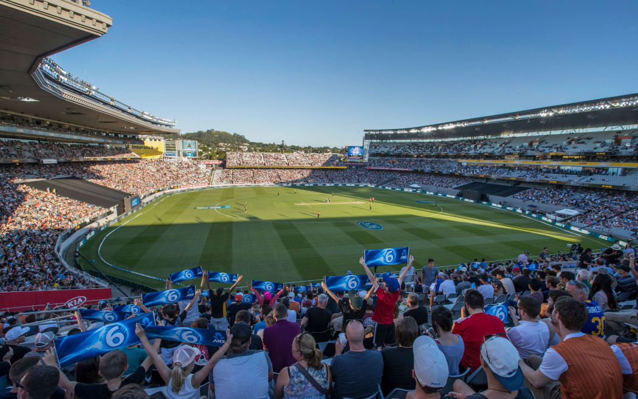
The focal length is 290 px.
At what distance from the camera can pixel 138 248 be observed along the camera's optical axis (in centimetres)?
2455

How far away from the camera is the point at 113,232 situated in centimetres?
2891

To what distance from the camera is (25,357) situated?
343 cm

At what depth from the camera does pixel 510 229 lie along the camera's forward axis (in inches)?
1282

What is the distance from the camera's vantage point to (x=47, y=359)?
344 centimetres

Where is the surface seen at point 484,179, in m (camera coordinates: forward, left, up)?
(62.78, -35.44, 4.23)

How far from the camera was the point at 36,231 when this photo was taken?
2289 centimetres

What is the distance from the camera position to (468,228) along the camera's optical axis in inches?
1275

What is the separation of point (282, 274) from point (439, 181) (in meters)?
59.4

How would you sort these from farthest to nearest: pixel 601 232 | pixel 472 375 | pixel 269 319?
pixel 601 232 > pixel 269 319 > pixel 472 375

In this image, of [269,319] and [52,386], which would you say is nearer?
[52,386]

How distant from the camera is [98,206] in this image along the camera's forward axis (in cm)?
3312

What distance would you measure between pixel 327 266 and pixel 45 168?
43.9m

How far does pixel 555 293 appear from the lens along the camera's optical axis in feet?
15.8

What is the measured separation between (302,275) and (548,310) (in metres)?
15.7

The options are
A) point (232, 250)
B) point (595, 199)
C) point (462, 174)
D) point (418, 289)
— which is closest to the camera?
point (418, 289)

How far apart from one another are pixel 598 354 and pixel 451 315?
1.44 metres

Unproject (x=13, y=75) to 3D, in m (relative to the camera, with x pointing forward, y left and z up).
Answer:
(18.89, 19.66, 8.00)

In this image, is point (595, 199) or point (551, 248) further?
point (595, 199)

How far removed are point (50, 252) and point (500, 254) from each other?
3390 cm

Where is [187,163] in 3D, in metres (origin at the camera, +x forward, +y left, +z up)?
(75.69, 33.94, 9.33)

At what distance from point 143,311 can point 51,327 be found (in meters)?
2.63
